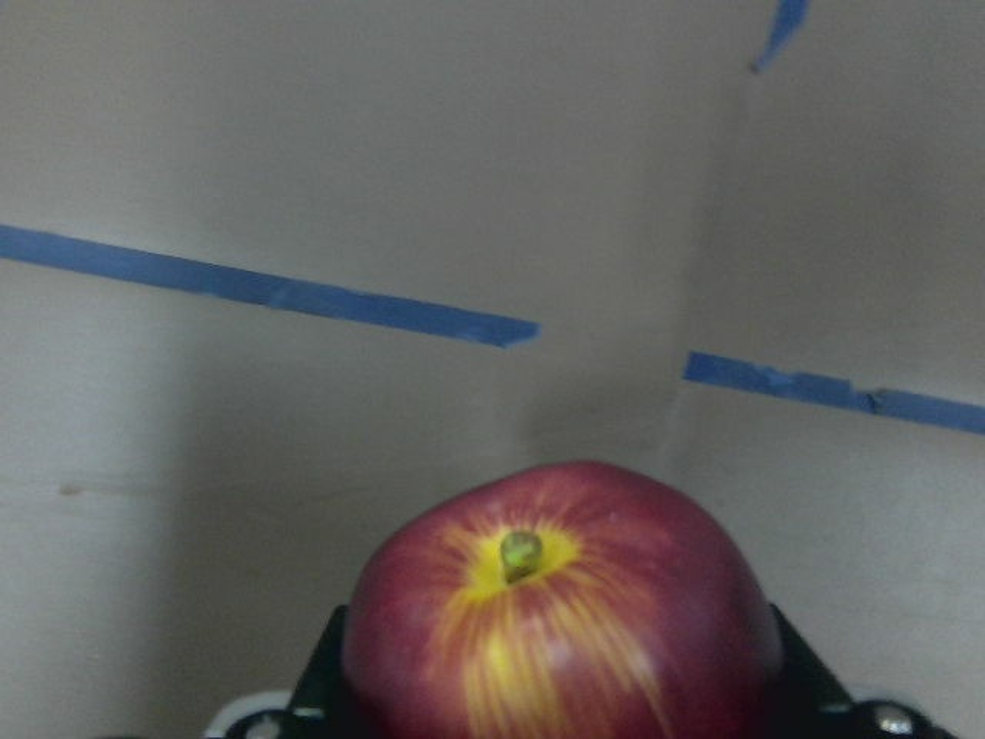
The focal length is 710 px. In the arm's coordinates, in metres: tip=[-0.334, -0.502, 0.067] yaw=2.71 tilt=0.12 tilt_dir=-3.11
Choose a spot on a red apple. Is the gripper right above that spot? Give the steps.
Red apple: pixel (565, 601)
Spot straight below the gripper: (510, 532)
Error right in the image ~ -0.005 m (measured parallel to the ground, though from here the point appears right of the landing spot)
Error up in the image ~ 0.024 m (measured parallel to the ground, though from here the point appears below the landing spot)
Image right, in the arm's axes = (cos(yaw), sin(yaw)) = (cos(2.71), sin(2.71)) = (-0.908, 0.418)
Image up, in the arm's axes = (-sin(yaw), cos(yaw)) = (-0.418, -0.908)
Move = error right * image right + error up * image up = -0.005 * (-0.908, 0.418) + 0.024 * (-0.418, -0.908) = (-0.005, -0.024) m
New position = tip + move = (-0.334, -0.502) + (-0.005, -0.024) = (-0.339, -0.526) m
Length of the move = sqrt((-0.005)**2 + (-0.024)**2) = 0.025 m
Lined up (within 0.02 m)? 0.025 >= 0.02, so no
